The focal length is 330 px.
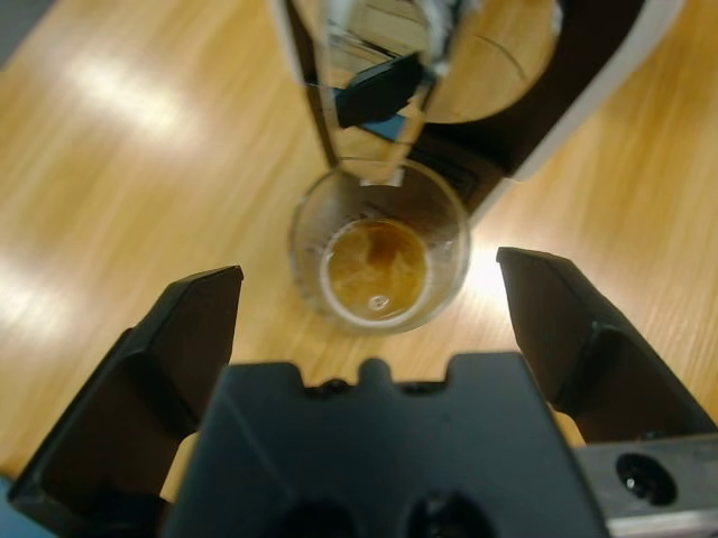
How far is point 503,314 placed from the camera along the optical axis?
0.767ft

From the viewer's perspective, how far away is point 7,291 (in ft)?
0.778

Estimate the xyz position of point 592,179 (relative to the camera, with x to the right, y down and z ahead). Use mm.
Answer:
(170, -83, 249)

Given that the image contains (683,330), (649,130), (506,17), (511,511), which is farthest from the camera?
(649,130)

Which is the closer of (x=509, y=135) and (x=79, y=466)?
(x=79, y=466)

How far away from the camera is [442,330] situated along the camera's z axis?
232mm

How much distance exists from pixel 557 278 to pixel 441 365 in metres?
0.151

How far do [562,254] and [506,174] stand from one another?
0.477ft

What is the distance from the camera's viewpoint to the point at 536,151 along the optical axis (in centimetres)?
11.1

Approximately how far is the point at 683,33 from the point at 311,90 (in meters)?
0.360

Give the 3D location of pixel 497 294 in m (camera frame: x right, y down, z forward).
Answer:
(0.093, 0.002, 0.236)

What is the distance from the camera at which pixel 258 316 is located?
0.766 feet

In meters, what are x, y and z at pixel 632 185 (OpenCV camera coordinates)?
(0.200, -0.079, 0.248)

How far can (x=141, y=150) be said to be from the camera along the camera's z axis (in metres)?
0.254

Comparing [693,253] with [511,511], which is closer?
[511,511]

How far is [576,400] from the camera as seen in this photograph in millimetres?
82

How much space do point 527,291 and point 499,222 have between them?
0.160m

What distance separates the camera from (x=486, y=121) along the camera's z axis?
10.5cm

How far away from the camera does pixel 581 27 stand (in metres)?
0.073

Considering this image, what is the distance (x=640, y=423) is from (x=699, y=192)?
0.946 feet

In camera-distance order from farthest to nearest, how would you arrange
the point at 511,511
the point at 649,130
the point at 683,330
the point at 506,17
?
the point at 649,130
the point at 683,330
the point at 506,17
the point at 511,511

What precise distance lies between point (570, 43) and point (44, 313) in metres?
0.329
